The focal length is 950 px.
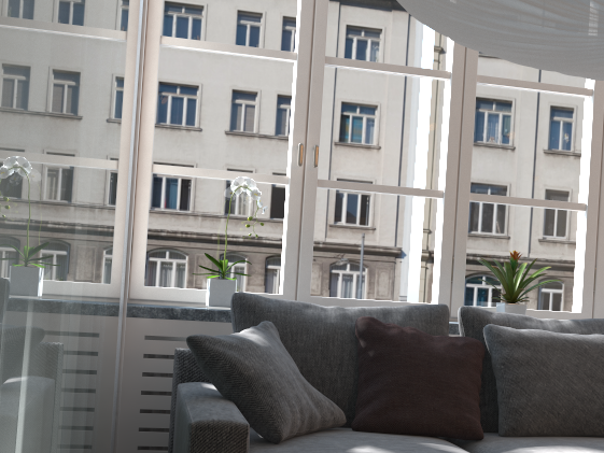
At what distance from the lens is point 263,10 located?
60.4 m

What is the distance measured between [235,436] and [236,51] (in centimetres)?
209

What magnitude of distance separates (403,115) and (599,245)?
54.6 m

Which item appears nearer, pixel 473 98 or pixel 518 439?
pixel 518 439

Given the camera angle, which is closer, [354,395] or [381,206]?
[354,395]

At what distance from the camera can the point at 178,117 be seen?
201ft

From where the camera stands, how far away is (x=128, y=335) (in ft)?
11.9

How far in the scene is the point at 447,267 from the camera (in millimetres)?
4162

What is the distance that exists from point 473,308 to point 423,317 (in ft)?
0.73

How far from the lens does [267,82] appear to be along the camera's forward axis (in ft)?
198

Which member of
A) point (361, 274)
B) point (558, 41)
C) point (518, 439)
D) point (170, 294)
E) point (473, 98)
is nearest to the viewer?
point (558, 41)

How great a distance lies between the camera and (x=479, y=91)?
54730 millimetres

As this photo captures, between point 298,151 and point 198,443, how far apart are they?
6.11 ft

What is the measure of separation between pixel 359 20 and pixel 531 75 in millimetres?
11598

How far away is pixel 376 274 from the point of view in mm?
57779

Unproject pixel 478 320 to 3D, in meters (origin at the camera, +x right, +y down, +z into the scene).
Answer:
(0.67, 0.36, 3.56)

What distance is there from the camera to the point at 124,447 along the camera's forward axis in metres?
3.60

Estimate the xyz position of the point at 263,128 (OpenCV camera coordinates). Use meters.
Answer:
(-2.36, -6.07, 60.21)

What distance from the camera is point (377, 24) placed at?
58819mm

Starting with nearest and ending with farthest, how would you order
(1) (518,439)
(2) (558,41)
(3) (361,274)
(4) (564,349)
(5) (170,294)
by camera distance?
(2) (558,41), (1) (518,439), (4) (564,349), (5) (170,294), (3) (361,274)

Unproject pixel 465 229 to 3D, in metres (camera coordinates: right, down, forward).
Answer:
(0.73, 0.01, 4.19)

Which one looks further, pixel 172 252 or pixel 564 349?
pixel 172 252

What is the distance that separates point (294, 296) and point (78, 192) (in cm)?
303
